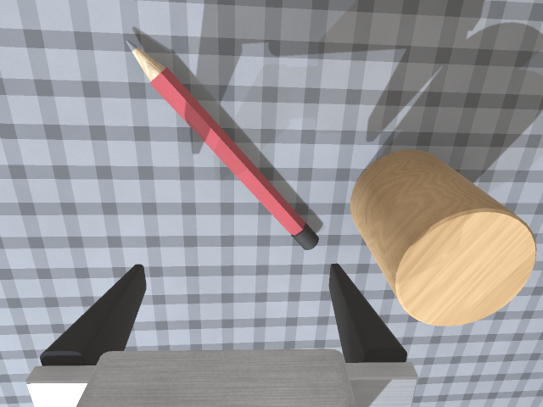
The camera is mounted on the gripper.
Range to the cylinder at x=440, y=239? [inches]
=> 5.8
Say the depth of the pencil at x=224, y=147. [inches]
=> 7.3
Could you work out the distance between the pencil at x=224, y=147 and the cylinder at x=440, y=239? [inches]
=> 4.0
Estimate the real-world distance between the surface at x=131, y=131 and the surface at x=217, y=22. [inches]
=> 2.5
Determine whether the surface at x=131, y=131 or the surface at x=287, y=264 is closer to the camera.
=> surface at x=131, y=131
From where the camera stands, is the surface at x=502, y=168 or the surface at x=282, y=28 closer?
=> surface at x=282, y=28
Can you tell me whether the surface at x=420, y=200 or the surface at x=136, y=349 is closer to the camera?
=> surface at x=420, y=200
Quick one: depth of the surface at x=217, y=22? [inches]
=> 6.7
